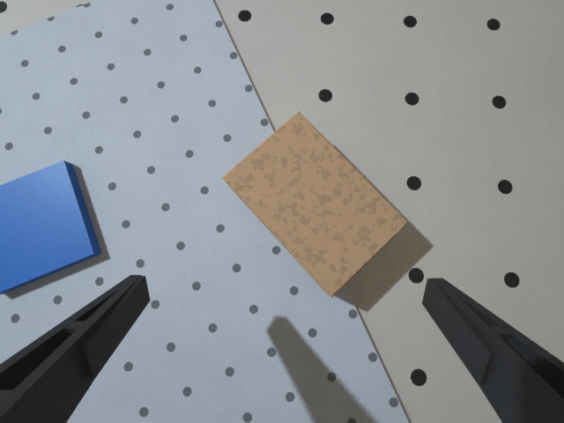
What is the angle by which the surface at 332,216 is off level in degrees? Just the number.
0
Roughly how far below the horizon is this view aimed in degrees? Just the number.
82
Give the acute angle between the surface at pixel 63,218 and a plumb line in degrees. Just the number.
90
